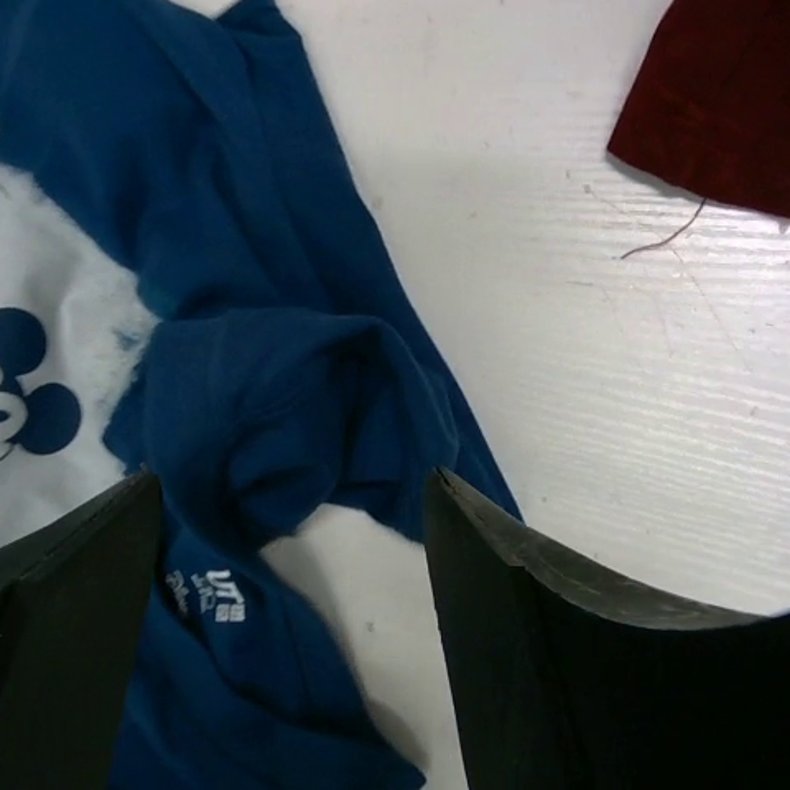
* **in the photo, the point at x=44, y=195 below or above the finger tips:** Above
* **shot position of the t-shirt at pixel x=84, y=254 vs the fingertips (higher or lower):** Higher
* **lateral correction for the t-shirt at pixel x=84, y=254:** Left
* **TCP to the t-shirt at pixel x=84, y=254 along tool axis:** 0.116 m
